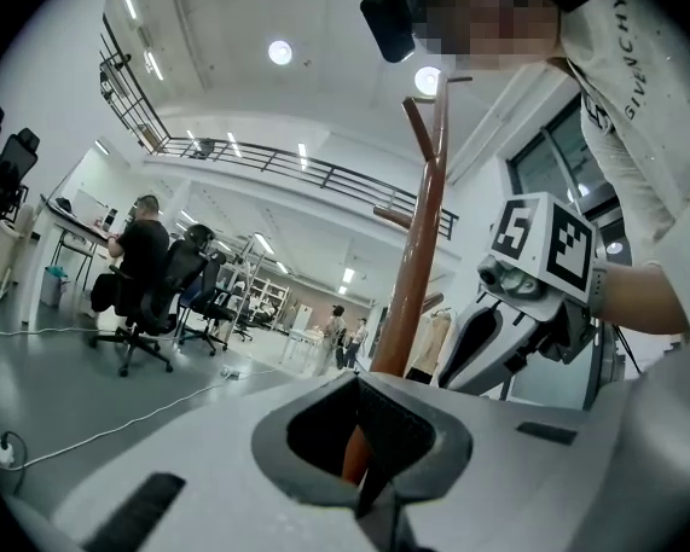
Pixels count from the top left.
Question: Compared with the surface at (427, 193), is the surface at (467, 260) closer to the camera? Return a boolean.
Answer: False

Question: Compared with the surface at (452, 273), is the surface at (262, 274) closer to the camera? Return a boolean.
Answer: False

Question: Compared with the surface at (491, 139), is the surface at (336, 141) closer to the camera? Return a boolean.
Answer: False

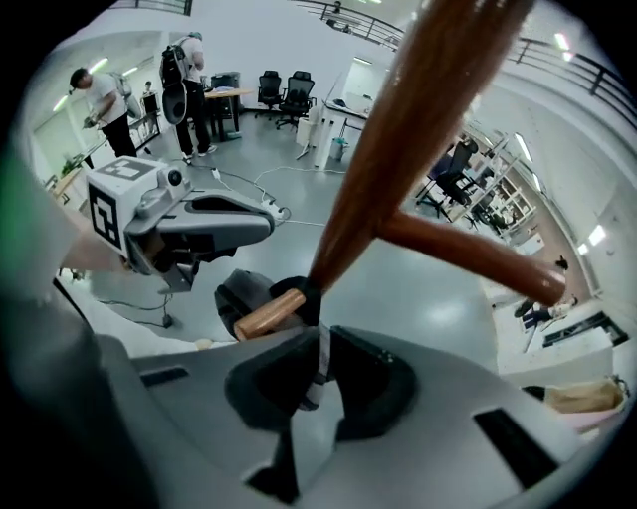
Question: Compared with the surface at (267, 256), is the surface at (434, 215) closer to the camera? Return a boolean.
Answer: False

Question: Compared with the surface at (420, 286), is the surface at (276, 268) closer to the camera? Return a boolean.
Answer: True

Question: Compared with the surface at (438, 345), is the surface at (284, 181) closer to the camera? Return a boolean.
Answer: False

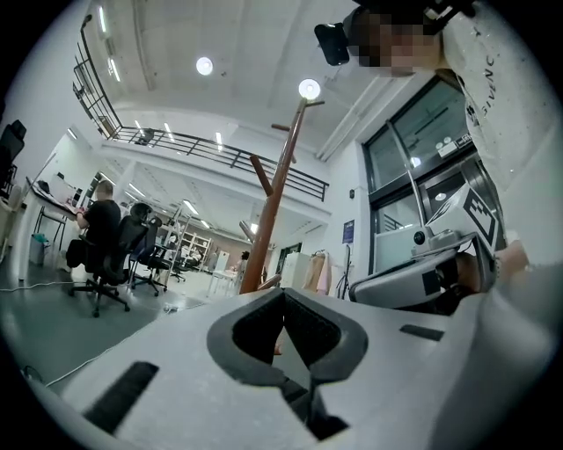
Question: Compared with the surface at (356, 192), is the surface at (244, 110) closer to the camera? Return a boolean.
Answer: False

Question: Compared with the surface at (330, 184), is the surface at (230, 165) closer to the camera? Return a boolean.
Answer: True

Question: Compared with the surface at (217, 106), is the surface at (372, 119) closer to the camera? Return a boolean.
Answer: True

